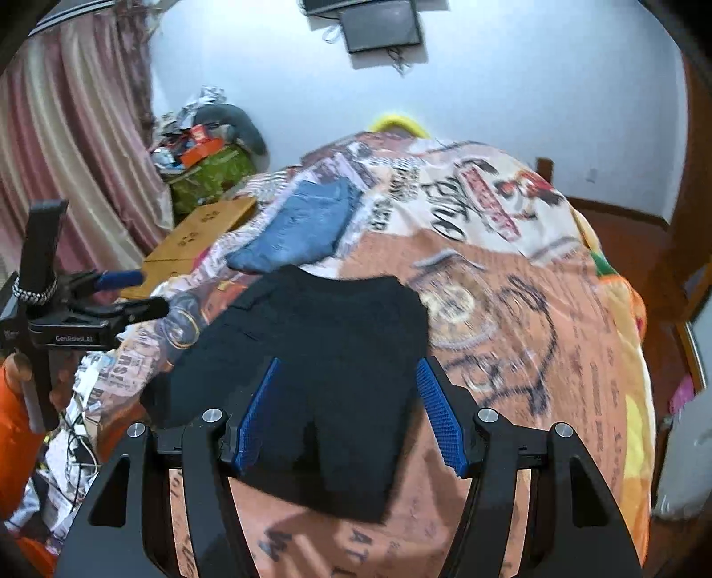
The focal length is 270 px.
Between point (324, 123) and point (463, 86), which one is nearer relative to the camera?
point (463, 86)

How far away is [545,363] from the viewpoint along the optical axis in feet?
0.783

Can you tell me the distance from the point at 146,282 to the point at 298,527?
0.827 meters

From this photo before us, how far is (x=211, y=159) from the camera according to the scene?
135.9 centimetres

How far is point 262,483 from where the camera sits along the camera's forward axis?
14.9cm

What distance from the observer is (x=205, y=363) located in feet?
0.732

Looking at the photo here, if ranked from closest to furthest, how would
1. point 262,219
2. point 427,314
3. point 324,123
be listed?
point 427,314
point 262,219
point 324,123

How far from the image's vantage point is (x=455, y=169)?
580 mm

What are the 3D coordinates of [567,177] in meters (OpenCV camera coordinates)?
(1.365, -0.735, 1.180)

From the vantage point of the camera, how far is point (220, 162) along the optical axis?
1427 millimetres

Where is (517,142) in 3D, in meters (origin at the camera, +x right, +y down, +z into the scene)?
(0.972, -0.880, 1.175)

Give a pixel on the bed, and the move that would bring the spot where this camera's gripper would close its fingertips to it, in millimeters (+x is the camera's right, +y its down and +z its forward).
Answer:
(534, 334), offset (218, 9, 138)

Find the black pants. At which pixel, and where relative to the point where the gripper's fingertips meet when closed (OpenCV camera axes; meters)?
(307, 356), offset (-0.035, 0.015, 0.100)

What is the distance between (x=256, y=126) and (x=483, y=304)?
1.845 meters

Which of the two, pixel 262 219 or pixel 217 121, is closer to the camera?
pixel 262 219

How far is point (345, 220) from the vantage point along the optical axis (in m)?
0.531

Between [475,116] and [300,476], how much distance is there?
5.484 ft

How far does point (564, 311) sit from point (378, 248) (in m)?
0.295

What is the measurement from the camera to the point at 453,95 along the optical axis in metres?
1.114
